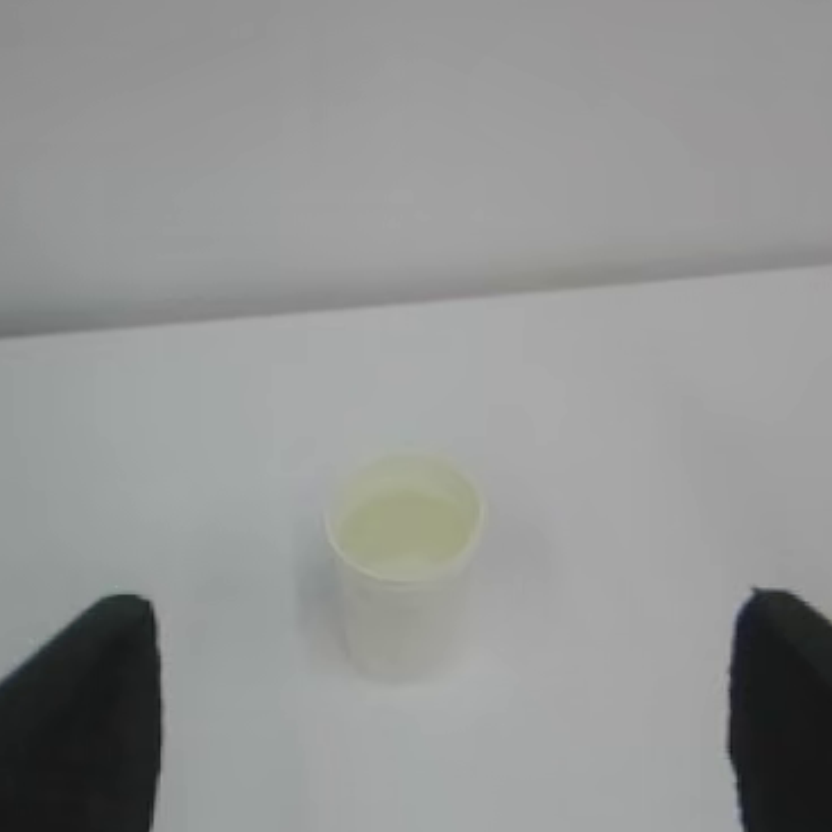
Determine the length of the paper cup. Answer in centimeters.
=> 9.7cm
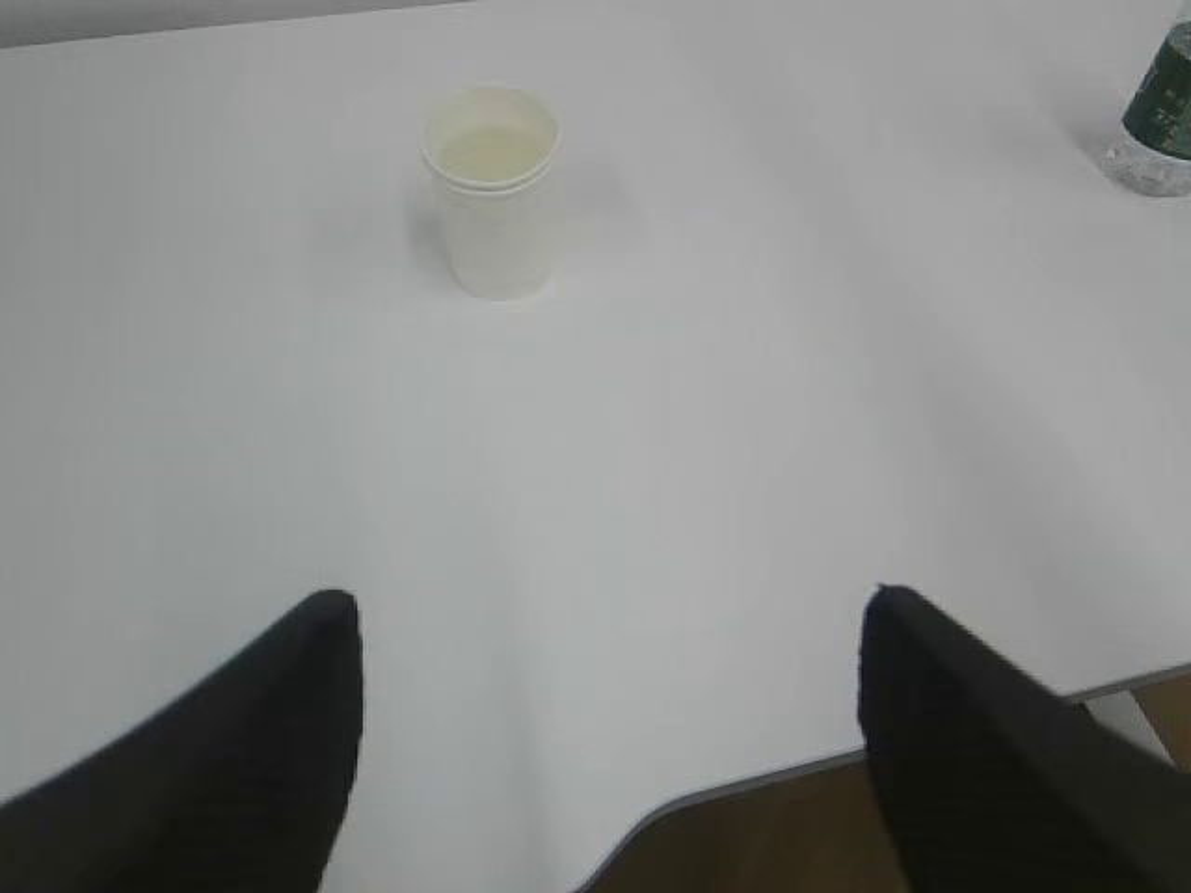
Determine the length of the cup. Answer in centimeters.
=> 10.4cm
